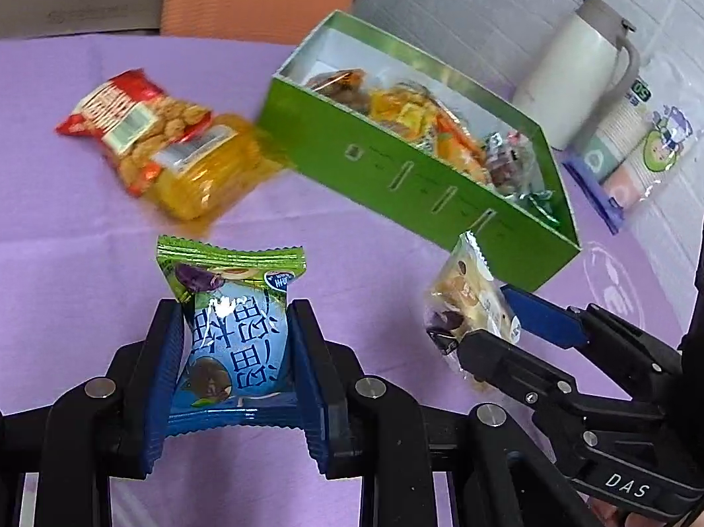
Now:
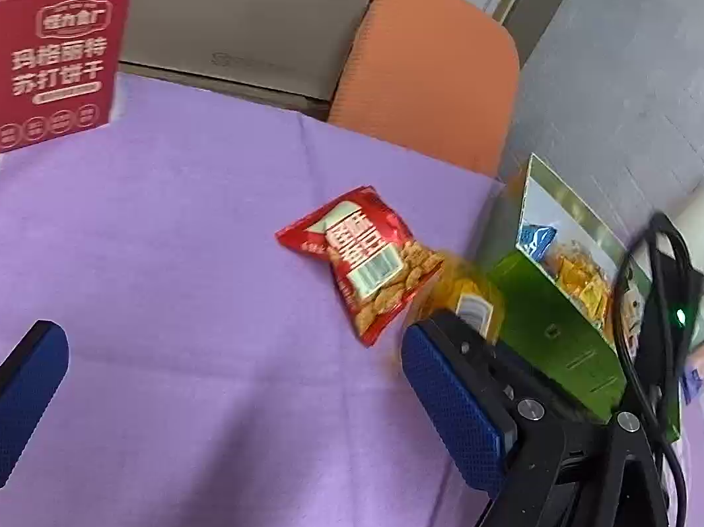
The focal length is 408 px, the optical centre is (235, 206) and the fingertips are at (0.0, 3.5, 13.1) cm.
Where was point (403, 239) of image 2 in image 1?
[155, 96]
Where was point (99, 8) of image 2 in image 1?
out of view
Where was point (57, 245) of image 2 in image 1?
out of view
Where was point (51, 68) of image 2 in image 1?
out of view
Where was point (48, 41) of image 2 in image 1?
out of view
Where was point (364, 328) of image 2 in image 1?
[129, 180]
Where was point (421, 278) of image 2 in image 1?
[185, 129]
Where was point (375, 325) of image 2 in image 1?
[140, 176]
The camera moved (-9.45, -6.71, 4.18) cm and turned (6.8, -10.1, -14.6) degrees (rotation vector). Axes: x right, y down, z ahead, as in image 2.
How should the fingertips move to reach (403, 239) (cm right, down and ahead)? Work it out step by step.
Same point in image 1: (155, 96)
Lens distortion: too large to triangulate
Estimated depth ≈ 23.3 cm
Right of the camera ≈ 10.3 cm
Down from the camera ≈ 2.0 cm
Offset = (right, down, depth) − fingertips = (10.3, 2.0, 23.3) − (0.0, 3.5, 13.1) = (10.3, -1.5, 10.2) cm
If I closed now, would that point be between the fingertips? no
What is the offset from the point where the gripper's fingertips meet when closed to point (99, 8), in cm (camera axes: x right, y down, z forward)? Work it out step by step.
Same point in image 1: out of view, so can't triangulate
Estimated depth ≈ 21.5 cm
Right of the camera ≈ -8.2 cm
Down from the camera ≈ -12.0 cm
Offset = (right, down, depth) − fingertips = (-8.2, -12.0, 21.5) − (0.0, 3.5, 13.1) = (-8.2, -15.5, 8.4) cm
If I closed now, would that point be between the fingertips? no
